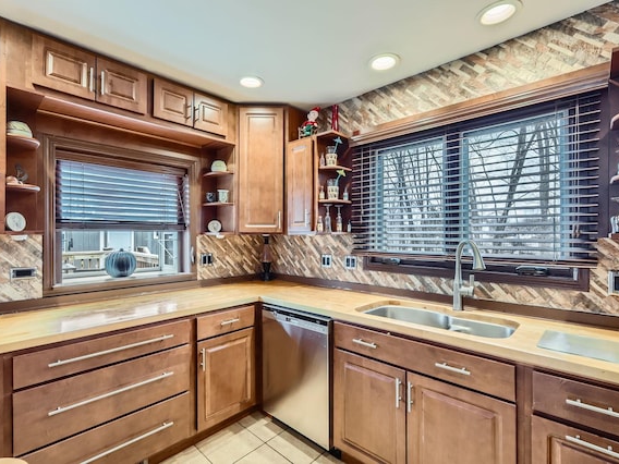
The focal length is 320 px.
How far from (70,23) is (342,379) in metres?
2.45

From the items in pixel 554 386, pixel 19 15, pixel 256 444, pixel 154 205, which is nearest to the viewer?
pixel 554 386

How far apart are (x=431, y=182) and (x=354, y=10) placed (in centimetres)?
118

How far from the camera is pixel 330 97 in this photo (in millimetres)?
2631

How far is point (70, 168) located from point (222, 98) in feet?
3.97

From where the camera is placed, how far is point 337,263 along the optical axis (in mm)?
2749

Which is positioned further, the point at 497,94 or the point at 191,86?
the point at 191,86

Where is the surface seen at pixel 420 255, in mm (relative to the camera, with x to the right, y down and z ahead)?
(745, 158, 2209)

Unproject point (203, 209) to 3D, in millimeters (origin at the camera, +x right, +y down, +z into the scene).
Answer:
(-936, -197, 2798)

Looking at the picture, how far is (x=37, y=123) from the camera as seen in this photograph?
195 centimetres

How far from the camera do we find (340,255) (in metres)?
2.73

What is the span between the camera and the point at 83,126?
2143mm

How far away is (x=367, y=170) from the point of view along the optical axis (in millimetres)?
2551

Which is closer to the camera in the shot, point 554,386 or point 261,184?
point 554,386

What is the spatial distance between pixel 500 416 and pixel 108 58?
2815 mm

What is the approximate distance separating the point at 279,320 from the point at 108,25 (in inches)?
78.0

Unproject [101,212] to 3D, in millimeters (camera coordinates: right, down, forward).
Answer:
(-1534, -142, 2329)

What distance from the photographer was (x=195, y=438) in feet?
6.85

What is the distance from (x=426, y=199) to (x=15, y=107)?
263 cm

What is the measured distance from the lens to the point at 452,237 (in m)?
2.14

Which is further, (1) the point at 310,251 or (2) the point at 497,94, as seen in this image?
(1) the point at 310,251

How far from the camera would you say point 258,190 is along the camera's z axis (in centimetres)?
269

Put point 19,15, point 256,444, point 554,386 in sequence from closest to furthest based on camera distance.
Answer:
point 554,386 < point 19,15 < point 256,444
